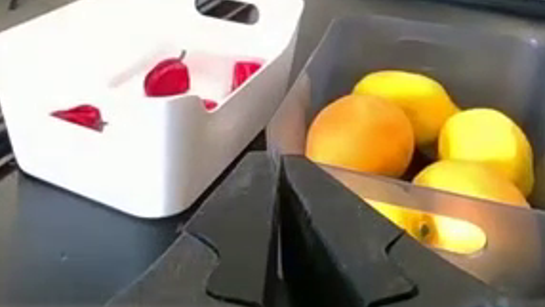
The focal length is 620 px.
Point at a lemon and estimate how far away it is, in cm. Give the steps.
Position in the image: (481, 138)
Opposite edges: (446, 124), (532, 163)
Apparent span = √((532 - 446)² + (163 - 124)²) = 94 px
Actual span ≈ 4.9 cm
Distance from the camera = focal length · actual span / apparent span = 620 · 4.9 / 94 = 32.3 cm
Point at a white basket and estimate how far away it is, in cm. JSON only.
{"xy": [75, 56], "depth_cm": 43.9}
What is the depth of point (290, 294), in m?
0.091
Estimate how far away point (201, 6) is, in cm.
50.1
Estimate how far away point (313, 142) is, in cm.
33.0
